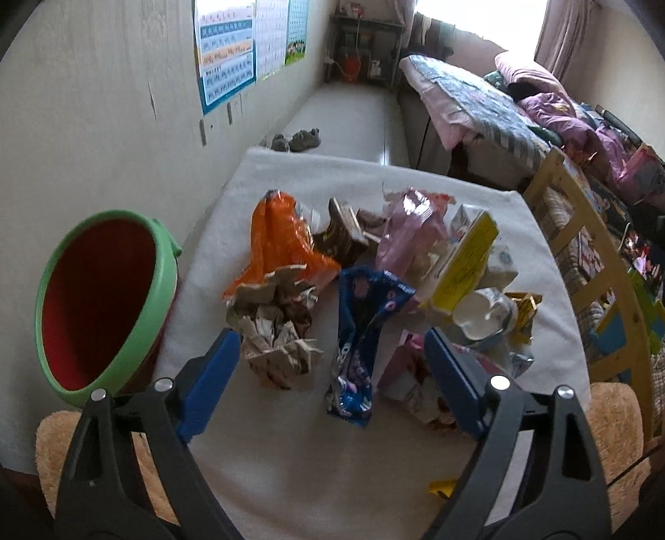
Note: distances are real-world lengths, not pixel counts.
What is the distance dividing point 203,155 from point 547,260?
902 millimetres

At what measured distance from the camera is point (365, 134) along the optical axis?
4.454ft

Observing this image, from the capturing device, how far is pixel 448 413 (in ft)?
0.548

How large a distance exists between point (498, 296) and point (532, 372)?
0.402 ft

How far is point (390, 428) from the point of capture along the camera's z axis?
18.6 centimetres

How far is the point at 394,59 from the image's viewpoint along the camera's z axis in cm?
183.2

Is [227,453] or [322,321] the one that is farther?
[322,321]

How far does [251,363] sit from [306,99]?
1962 millimetres

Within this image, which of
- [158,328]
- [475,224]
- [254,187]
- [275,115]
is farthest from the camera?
[275,115]

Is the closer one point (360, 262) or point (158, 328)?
point (158, 328)

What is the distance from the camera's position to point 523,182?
617mm

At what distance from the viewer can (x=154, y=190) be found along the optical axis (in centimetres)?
49.8

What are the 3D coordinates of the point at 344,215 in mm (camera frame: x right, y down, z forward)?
(12, -54, 255)

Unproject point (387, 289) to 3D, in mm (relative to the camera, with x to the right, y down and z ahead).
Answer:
(42, 15, 196)

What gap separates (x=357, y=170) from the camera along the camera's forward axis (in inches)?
14.75

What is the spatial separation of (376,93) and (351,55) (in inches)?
20.29

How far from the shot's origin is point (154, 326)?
0.180 metres

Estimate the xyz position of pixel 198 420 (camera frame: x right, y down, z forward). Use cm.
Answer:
(-4.3, 4.9, 6.5)

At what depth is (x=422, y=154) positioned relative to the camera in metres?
0.928

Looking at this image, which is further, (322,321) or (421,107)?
(421,107)

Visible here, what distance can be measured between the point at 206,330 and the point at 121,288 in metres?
0.246

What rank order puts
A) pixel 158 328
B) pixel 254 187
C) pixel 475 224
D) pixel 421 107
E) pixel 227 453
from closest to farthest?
1. pixel 227 453
2. pixel 158 328
3. pixel 475 224
4. pixel 254 187
5. pixel 421 107

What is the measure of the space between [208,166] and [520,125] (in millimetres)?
1149
